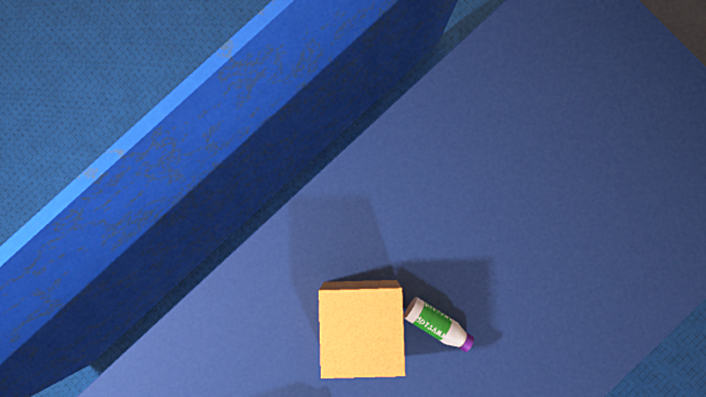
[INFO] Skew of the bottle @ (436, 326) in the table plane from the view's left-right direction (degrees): 32
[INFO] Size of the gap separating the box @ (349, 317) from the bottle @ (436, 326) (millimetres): 9
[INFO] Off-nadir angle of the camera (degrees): 3
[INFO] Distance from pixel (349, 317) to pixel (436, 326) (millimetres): 158
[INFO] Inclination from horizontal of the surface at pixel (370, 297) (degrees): 0
